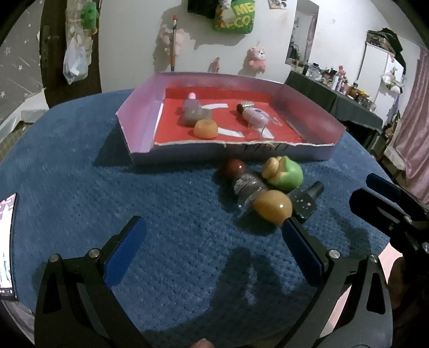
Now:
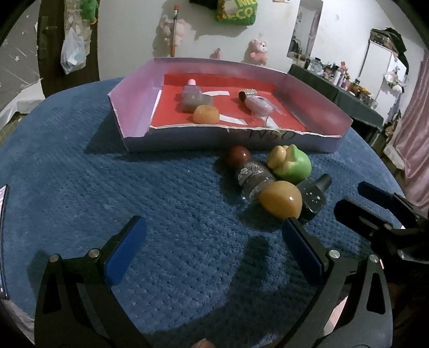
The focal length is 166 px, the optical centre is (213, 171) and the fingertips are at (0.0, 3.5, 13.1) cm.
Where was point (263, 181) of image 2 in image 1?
[256, 191]
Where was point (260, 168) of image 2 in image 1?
[254, 179]
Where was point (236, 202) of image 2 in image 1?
[232, 209]
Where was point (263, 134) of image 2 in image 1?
[258, 147]
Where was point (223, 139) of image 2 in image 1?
[221, 152]
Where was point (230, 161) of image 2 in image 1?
[227, 173]
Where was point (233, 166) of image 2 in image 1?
[230, 178]
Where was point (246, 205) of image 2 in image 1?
[242, 212]
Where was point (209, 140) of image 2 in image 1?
[208, 153]
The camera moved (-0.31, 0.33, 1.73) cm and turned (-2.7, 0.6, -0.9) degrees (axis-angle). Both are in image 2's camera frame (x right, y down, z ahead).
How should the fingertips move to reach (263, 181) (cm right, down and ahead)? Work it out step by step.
Match in image 1: (256, 191)
Lens distortion: small
With the camera's turn undone = (256, 191) rotated by (2.7, -0.6, 0.9) degrees = (254, 184)
Disparity in x = 254 − 263 = -9 px, too small to triangulate
Estimated depth ≈ 13.0 cm
Right of the camera ≈ 4.1 cm
Down from the camera ≈ 0.9 cm
From the fingertips = (right, down, depth) − fingertips = (4.1, 0.9, 13.0) − (0.0, 3.5, 13.1) = (4.1, -2.6, -0.1) cm
Between the fingers? no
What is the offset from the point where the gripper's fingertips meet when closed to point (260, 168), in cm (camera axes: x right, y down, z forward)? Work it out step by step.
Match in image 1: (254, 179)
Lens distortion: small
With the camera's turn undone = (254, 179) rotated by (2.7, -0.6, 0.9) degrees = (252, 172)
Disparity in x = 252 − 260 = -8 px, too small to triangulate
Estimated depth ≈ 13.9 cm
Right of the camera ≈ 4.1 cm
Down from the camera ≈ -0.2 cm
From the fingertips = (right, down, depth) − fingertips = (4.1, -0.2, 13.9) − (0.0, 3.5, 13.1) = (4.1, -3.7, 0.8) cm
Between the fingers? no
